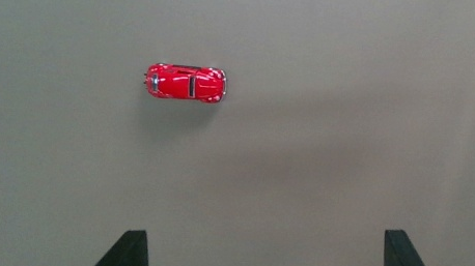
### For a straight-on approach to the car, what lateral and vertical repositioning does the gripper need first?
left by 15.4 cm, then up by 4.0 cm

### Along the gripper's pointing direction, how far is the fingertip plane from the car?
36.2 cm

